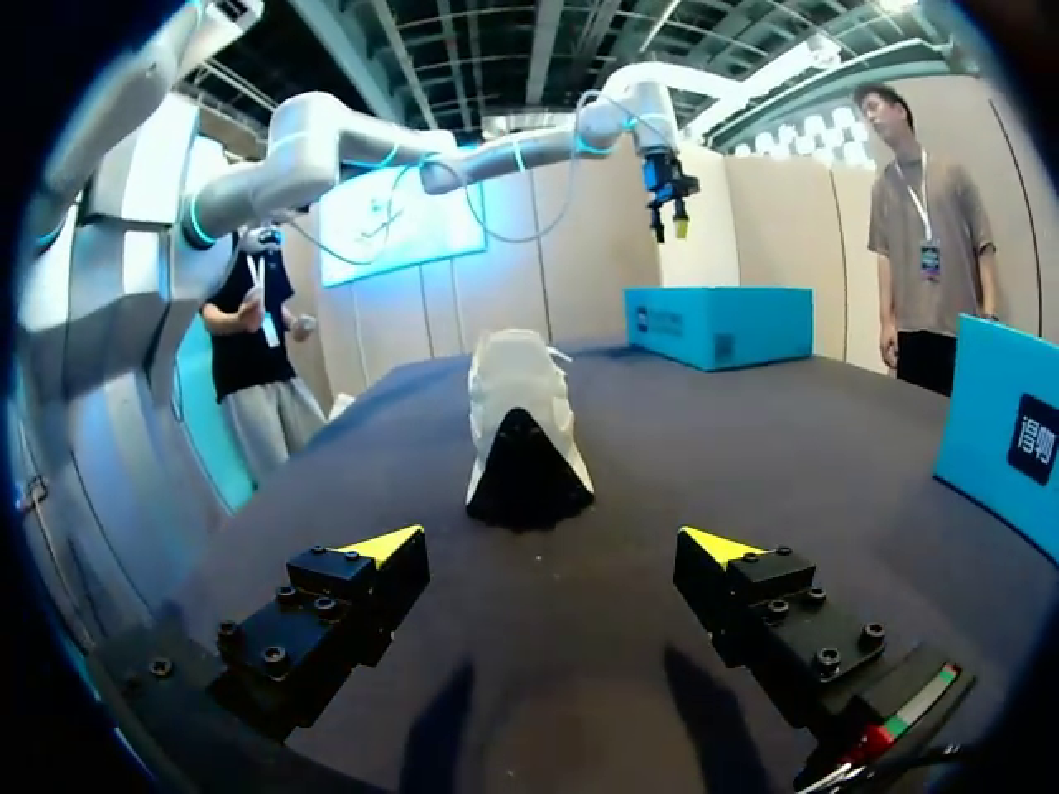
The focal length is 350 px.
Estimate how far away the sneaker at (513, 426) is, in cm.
22.8
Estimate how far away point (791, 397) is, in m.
0.380
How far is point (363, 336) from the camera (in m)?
1.945
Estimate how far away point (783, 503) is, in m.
0.198
